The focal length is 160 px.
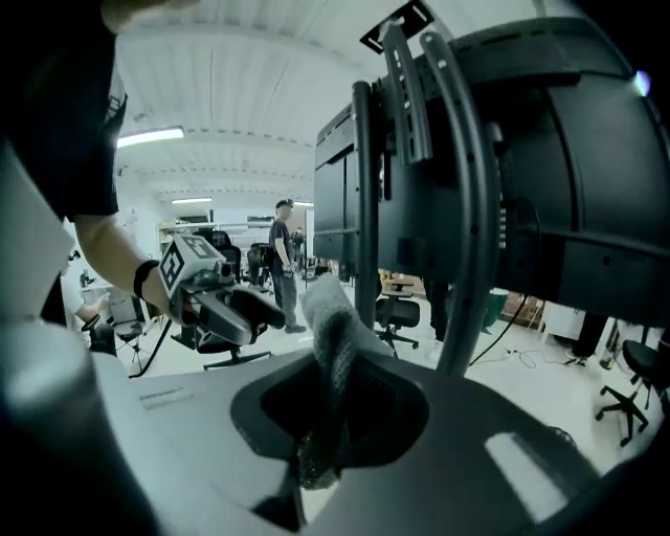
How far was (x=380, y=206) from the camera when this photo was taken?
15.37 inches

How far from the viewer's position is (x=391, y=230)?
372 millimetres

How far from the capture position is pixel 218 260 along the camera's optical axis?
0.223 meters

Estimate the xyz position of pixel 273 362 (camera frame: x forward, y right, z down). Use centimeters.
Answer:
(7.6, -3.5, 5.2)

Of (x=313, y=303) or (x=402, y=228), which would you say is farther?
(x=402, y=228)

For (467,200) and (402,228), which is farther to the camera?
(402,228)

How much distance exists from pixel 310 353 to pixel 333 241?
1.761ft

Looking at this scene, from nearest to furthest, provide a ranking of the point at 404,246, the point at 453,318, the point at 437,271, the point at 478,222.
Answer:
the point at 478,222, the point at 453,318, the point at 437,271, the point at 404,246

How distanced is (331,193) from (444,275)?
21.28 inches

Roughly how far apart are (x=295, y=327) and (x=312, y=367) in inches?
84.75

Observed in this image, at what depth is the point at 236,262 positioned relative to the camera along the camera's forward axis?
1281 millimetres

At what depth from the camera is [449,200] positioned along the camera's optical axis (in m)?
0.248

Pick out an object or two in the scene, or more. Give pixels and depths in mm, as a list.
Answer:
- pole (366,210): 307 mm
- grey cloth (333,326): 87 mm

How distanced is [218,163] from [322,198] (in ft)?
12.227

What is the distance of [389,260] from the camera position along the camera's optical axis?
1.257ft

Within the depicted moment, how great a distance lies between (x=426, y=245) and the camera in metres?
0.300

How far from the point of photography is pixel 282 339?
5.699 ft

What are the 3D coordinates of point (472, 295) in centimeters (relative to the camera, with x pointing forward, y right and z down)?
(17.2, 18.2, 3.6)
